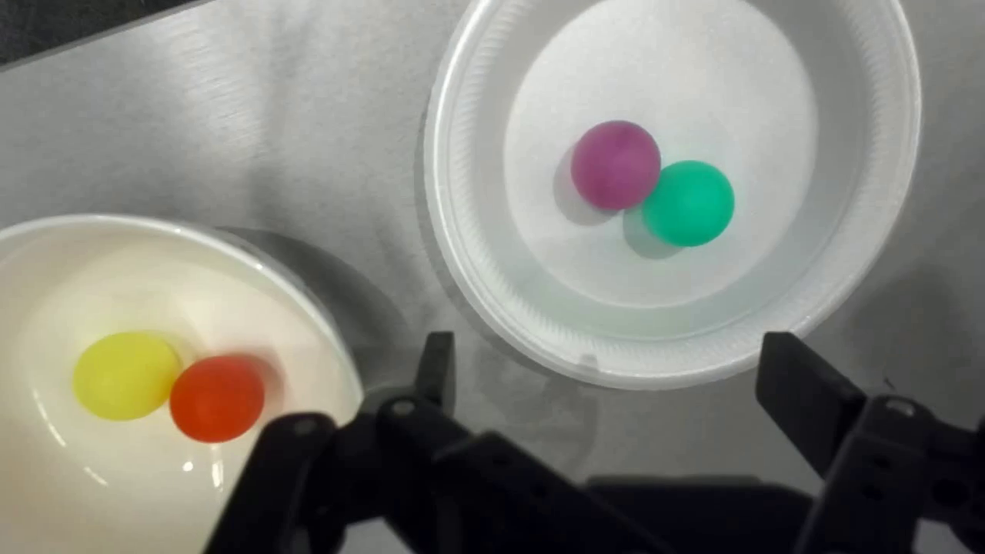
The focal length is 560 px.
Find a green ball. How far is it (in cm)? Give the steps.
Location: (689, 206)
Opposite edges: (669, 242), (713, 167)
Apparent size = sqrt((713 - 669)^2 + (242 - 167)^2) = 87 px
Actual size: about 3.9 cm
Distance = focal length * actual size / apparent size = 560 * 3.9 / 87 = 25.1 cm
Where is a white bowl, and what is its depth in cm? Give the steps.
Location: (767, 85)
Opposite edges: (427, 194), (906, 194)
Apparent size = 906 - 427 = 479 px
Actual size: about 22.8 cm
Distance = focal length * actual size / apparent size = 560 * 22.8 / 479 = 26.7 cm
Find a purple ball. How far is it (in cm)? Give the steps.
Location: (617, 152)
Opposite edges: (571, 165), (659, 165)
Apparent size = 659 - 571 = 88 px
Actual size: about 3.7 cm
Distance = focal length * actual size / apparent size = 560 * 3.7 / 88 = 23.5 cm
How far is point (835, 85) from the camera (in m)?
0.272
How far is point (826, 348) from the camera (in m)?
0.316
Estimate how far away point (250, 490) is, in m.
0.092
